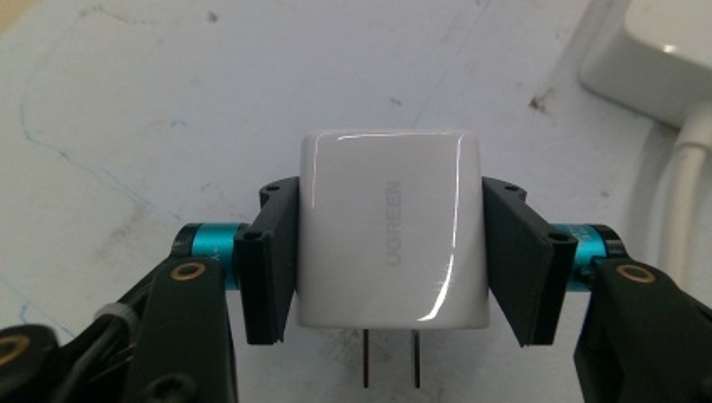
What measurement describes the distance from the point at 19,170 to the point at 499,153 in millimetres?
209

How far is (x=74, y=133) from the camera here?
0.17m

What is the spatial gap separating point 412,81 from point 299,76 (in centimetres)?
5.0

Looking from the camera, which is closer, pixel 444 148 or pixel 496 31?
pixel 444 148

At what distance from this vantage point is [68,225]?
15.2cm

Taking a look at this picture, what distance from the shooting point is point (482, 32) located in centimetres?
16.4

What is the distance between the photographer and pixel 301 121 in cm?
15.8

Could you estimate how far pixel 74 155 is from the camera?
0.531 feet

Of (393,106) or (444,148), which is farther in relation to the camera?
(393,106)

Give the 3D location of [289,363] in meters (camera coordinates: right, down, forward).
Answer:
(-0.024, 0.058, 0.129)

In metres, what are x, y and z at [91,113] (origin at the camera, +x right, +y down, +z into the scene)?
(-0.123, -0.041, 0.168)

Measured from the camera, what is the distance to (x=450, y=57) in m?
0.16

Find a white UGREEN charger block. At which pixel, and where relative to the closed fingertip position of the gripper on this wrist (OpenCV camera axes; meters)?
(390, 240), offset (-0.001, 0.003, -0.021)

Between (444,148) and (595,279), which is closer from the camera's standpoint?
(595,279)

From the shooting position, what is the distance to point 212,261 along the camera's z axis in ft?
0.24

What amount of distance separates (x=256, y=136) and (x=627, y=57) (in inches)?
5.71

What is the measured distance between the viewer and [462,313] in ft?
0.29

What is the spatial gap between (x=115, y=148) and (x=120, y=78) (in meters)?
0.04
